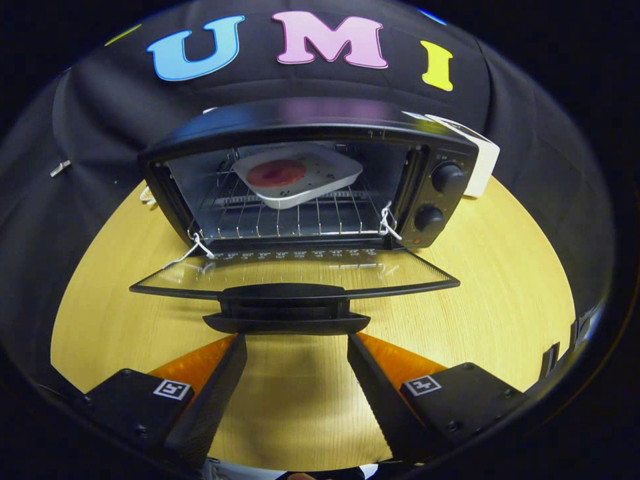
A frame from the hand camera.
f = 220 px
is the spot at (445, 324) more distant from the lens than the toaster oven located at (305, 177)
no
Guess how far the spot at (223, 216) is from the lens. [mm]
That's 277 mm.
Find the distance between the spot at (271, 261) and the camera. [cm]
The depth is 27.5 cm.
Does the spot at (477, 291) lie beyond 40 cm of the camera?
no
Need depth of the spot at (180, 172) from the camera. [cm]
Maybe 18.9 cm.
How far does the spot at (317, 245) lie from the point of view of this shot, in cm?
It's 26.4 cm away.
